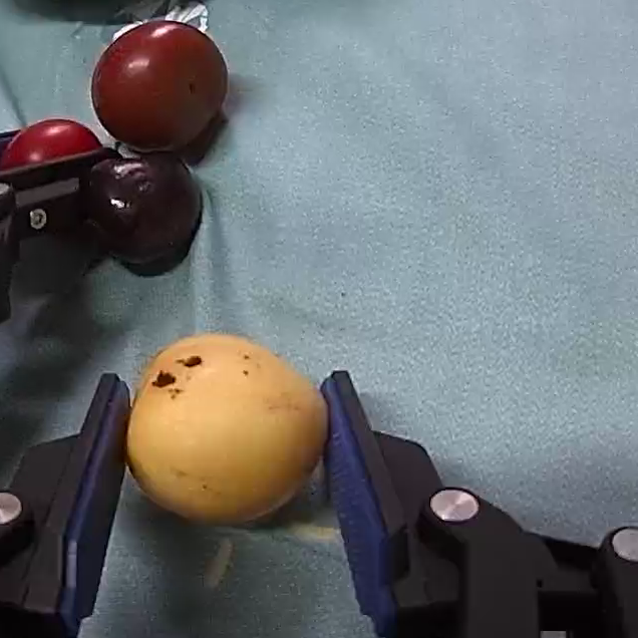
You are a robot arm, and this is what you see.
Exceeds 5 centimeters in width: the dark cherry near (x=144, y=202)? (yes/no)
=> no
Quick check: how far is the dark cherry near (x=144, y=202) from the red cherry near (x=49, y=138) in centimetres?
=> about 3.9 centimeters
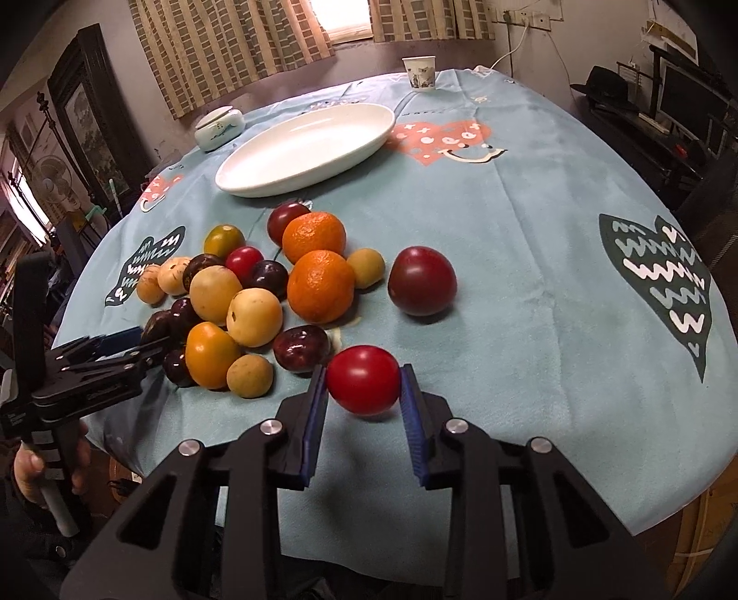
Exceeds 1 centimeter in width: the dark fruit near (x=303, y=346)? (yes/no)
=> yes
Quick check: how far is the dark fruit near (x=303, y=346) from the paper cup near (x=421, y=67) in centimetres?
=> about 60.0 centimeters
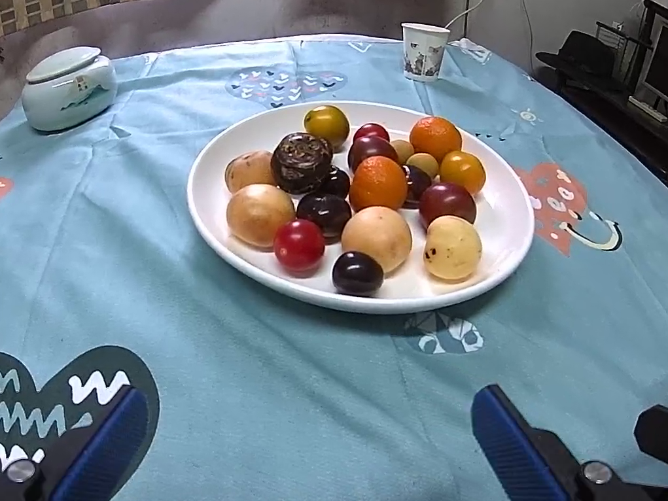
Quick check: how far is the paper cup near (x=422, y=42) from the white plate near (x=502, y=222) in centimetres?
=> about 35.5 centimeters
